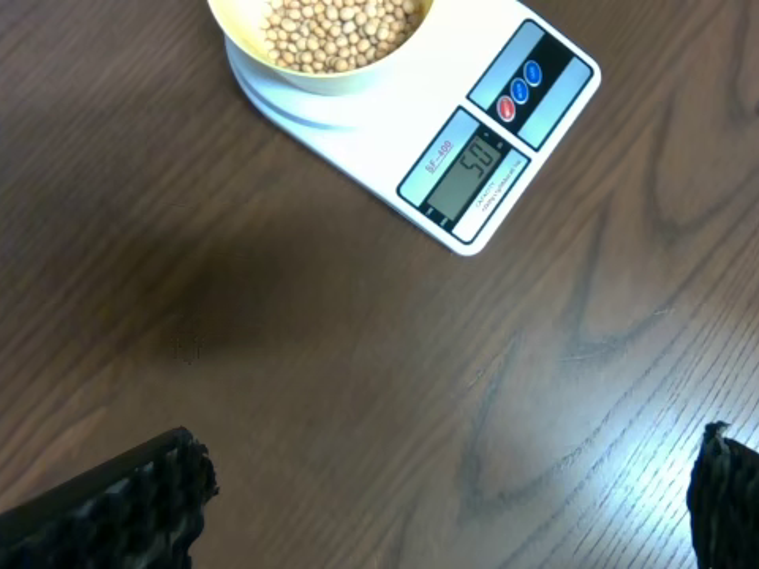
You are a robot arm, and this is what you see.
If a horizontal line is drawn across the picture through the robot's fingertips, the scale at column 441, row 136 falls above it.
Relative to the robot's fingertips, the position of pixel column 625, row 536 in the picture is lower.
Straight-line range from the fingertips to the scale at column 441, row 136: 248 millimetres.
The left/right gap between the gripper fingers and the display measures 15 millimetres right.
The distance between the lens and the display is 313 millimetres.
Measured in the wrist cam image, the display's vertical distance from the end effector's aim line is 4 millimetres up.
